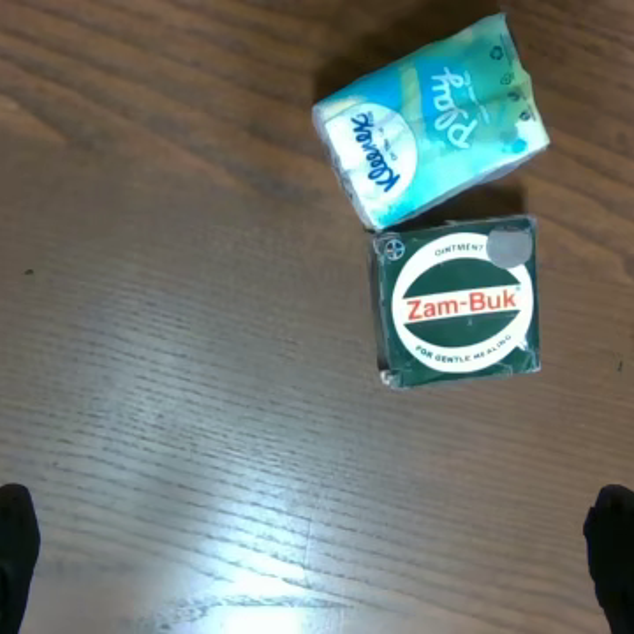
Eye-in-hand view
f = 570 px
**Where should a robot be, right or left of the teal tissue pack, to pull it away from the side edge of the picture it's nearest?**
left

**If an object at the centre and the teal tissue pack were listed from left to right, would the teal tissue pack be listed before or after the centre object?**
after

